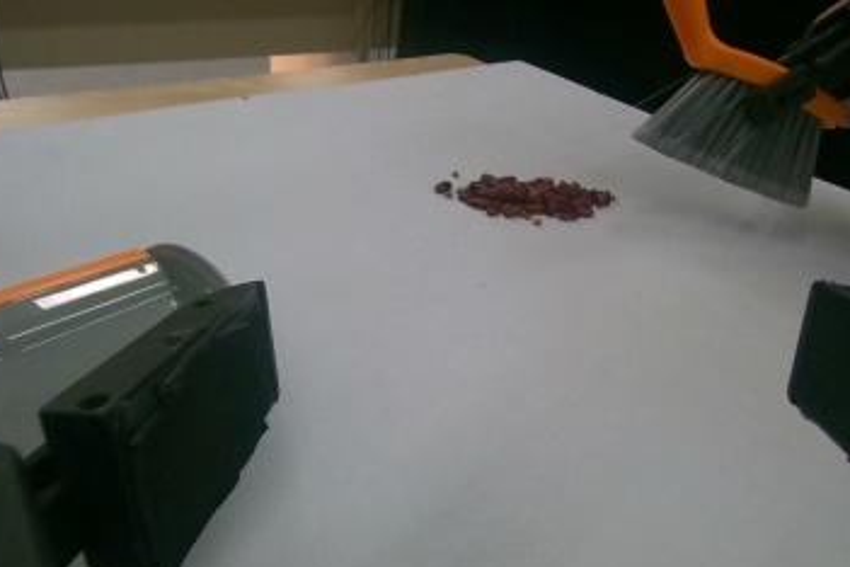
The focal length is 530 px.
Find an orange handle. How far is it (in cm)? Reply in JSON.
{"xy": [713, 56], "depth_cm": 33.8}
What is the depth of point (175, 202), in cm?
29.5
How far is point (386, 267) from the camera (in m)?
0.28
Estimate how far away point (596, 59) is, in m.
1.03
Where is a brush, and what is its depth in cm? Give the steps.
Pixel: (739, 127)
Edge pixels: (802, 37), (802, 204)
Span in pixels = 204 − 37 = 167 px
Physical span ≈ 11.9 cm
Depth = focal length × physical span / span in pixels = 530 × 11.9 / 167 = 37.8 cm
